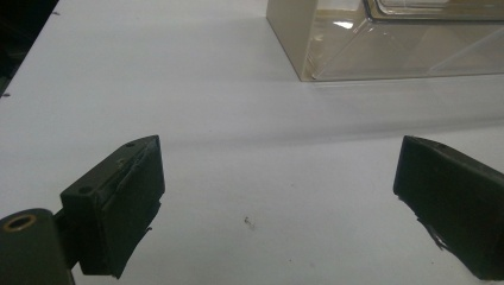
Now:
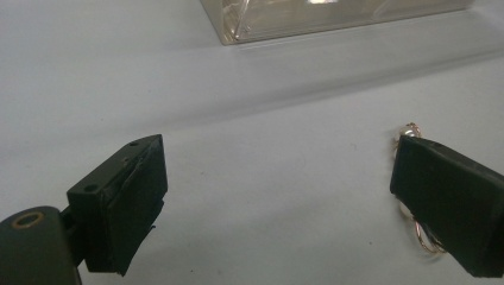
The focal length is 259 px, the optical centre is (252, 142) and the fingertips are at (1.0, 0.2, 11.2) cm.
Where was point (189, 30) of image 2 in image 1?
[272, 65]
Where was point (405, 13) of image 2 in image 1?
[457, 71]
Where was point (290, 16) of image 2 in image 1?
[361, 64]
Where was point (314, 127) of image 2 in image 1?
[379, 160]
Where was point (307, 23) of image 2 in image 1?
[373, 70]
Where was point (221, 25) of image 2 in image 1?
[304, 65]
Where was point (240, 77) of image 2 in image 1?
[316, 111]
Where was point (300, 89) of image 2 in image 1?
[365, 127]
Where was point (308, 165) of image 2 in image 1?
[376, 191]
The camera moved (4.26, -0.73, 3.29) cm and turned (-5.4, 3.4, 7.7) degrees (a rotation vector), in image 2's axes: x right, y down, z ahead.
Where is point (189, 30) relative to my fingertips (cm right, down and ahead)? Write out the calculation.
In image 1: (272, 65)
Lens distortion: small
Corrected for the turn = (272, 65) rotated by (5.4, -3.4, -7.7) degrees = (245, 37)
Shift in x = 245 - 189 = 56 px
Pixels from centre = 245 - 252 = -7 px
Depth = (focal length × move right - pixels from centre × move ahead) / shift = (259 × 4.26 - (-7) × 3.29) / 56 = (1103.34 - (-23.03)) / 56 = 1126.37 / 56 = 20.1 cm
Right of the camera ≈ -4.9 cm
Down from the camera ≈ -8.8 cm
From the fingertips = (right, down, depth) - fingertips = (-4.9, -8.8, 20.1) - (1.0, 0.2, 11.2) = (-5.9, -9.0, 8.9) cm
Would the fingertips close on that exact spot? no
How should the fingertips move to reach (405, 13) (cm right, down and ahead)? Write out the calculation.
In image 1: (457, 71)
Lens distortion: small
Corrected for the turn = (457, 71) rotated by (5.4, -3.4, -7.7) degrees = (427, 22)
Shift in x = 427 - 405 = 22 px
Pixels from centre = 427 - 252 = 175 px
Depth = (focal length × move right - pixels from centre × move ahead) / shift = (259 × 4.26 - 175 × 3.29) / 22 = (1103.34 - 575.75) / 22 = 527.59 / 22 = 24.0 cm
Right of the camera ≈ 14.4 cm
Down from the camera ≈ -12.1 cm
From the fingertips = (right, down, depth) - fingertips = (14.4, -12.1, 24.0) - (1.0, 0.2, 11.2) = (13.4, -12.3, 12.8) cm
Would the fingertips close on that exact spot? no
